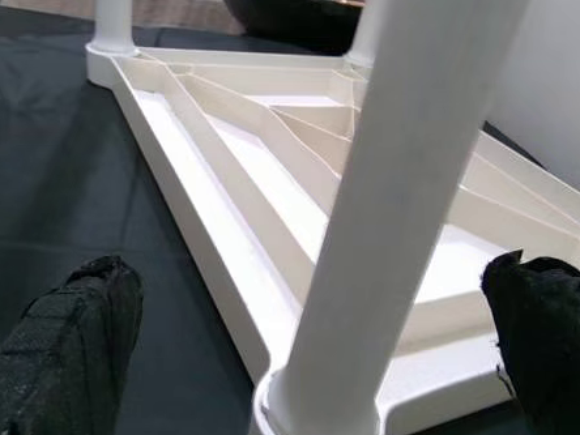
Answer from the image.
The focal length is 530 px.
which is nearer, pixel (94, 192) or pixel (402, 84)
pixel (402, 84)
Work out which of pixel (127, 323) and pixel (272, 350) is closer to the camera.
pixel (127, 323)
i need the depth for pixel (332, 358)
0.156 metres
What distance is pixel (158, 56) from the camera at?
0.472 metres
how about pixel (114, 111), is it farther than 0.2 metres from the camera
yes
Q: distance between pixel (114, 111) and pixel (127, 323)?
0.344 metres
need distance pixel (402, 84) to pixel (158, 56)
0.397 metres
